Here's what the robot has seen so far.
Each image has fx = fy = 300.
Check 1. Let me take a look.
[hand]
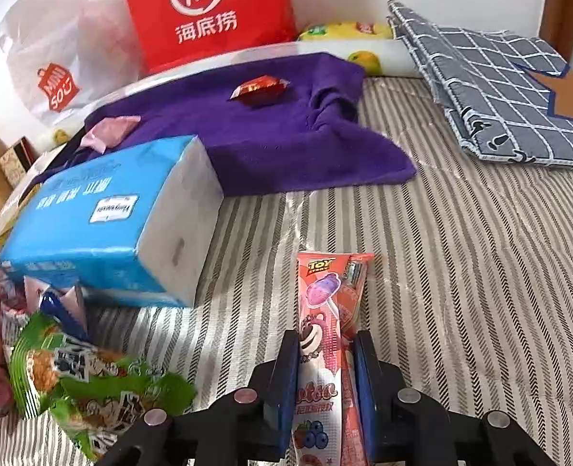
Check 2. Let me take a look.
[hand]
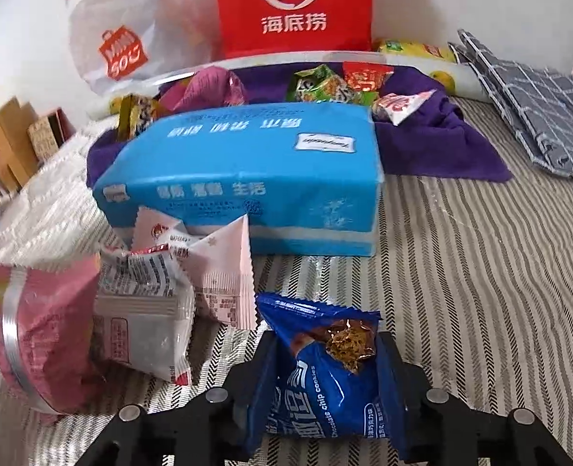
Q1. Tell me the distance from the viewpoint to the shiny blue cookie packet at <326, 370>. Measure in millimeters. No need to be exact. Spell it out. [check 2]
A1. Ninety-six millimetres

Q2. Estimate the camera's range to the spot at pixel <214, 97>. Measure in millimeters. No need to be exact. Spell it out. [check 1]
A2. Three hundred twenty millimetres

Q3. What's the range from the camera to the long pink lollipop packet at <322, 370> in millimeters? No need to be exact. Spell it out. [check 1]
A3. Ninety-six millimetres

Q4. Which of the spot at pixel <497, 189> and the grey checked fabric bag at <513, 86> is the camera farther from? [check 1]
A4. The grey checked fabric bag at <513, 86>

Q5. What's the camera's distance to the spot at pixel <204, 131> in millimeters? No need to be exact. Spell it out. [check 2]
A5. One hundred fifty-three millimetres

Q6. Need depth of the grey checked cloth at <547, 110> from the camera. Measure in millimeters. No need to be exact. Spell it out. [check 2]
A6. Two hundred forty-seven millimetres

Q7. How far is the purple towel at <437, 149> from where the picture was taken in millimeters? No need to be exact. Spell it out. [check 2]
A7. One hundred eighty-seven millimetres

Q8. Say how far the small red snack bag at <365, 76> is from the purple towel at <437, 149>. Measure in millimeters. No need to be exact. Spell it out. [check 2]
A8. One hundred forty millimetres

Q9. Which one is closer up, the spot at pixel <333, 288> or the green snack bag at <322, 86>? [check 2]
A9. The spot at pixel <333, 288>

